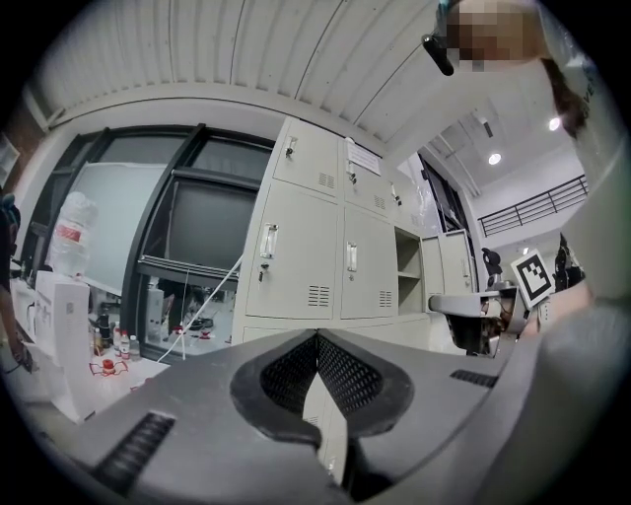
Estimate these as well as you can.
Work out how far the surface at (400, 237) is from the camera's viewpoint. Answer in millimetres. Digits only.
788

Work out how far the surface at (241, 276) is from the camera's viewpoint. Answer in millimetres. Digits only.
383

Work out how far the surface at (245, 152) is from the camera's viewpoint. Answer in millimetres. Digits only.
1418

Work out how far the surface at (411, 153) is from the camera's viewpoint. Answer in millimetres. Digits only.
1454

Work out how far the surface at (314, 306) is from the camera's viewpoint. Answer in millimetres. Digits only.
443

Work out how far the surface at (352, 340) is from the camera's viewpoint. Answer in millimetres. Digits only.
90

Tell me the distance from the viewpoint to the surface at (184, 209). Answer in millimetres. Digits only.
1019

